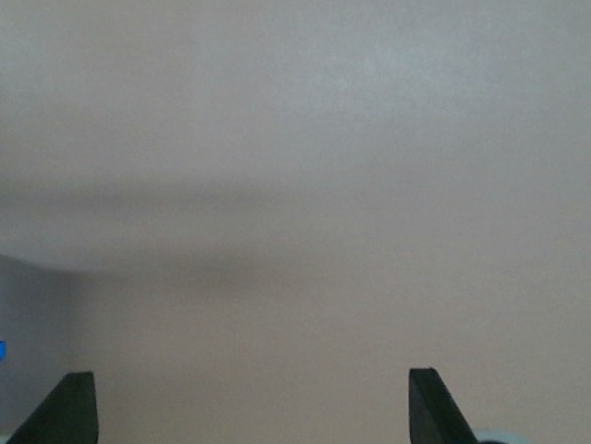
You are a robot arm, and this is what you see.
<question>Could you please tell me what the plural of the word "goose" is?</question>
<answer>The plural of "goose" is "geese".</answer>
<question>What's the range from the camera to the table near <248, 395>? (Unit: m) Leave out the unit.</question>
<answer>0.665</answer>
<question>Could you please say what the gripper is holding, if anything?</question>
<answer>The gripper does not appear to be holding anything.</answer>
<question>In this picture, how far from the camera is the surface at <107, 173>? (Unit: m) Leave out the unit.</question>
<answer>0.614</answer>
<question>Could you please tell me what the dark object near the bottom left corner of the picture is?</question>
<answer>It looks like one of the gripper's dark fingers.</answer>
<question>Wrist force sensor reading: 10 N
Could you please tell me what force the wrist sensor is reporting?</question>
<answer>It is reporting 10 N.</answer>
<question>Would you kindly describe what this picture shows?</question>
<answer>The picture shows a plain, pale greyish-beige surface with soft shadows on the left, two dark gripper fingers at the bottom, and a small bit of blue at the left edge.</answer>
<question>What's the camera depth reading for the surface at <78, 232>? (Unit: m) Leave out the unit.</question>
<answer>0.630</answer>
